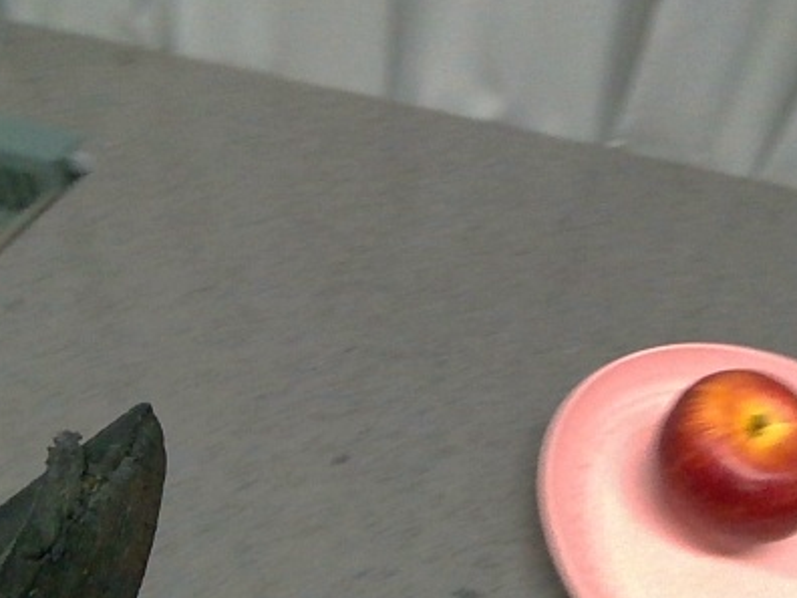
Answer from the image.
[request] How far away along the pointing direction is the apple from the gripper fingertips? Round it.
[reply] approx. 19 cm
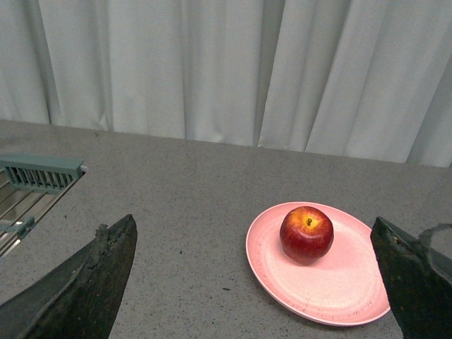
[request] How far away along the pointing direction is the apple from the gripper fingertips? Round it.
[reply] approx. 22 cm
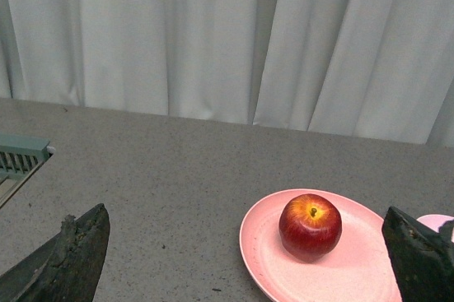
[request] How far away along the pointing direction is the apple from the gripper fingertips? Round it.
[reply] approx. 23 cm
